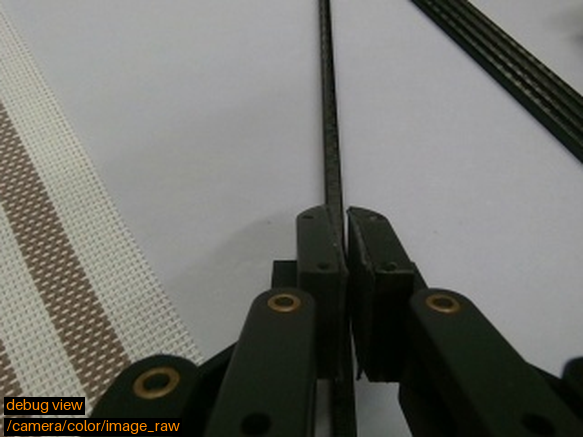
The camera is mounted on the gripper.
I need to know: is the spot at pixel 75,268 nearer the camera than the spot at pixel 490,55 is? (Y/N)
Y
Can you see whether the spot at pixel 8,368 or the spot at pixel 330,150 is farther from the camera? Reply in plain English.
For the spot at pixel 8,368 versus the spot at pixel 330,150, the deeper object is the spot at pixel 330,150.
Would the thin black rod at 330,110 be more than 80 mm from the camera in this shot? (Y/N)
Y
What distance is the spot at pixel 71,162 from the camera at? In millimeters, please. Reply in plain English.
The distance between the camera and the spot at pixel 71,162 comes out to 121 mm.
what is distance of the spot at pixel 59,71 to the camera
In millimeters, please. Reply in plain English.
The spot at pixel 59,71 sits 136 mm from the camera.
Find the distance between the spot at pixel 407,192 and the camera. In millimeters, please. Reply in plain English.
Looking through the camera, the spot at pixel 407,192 is about 126 mm away.
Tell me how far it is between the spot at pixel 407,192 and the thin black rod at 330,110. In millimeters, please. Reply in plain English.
Measured point to point, the spot at pixel 407,192 and the thin black rod at 330,110 are 39 mm apart.
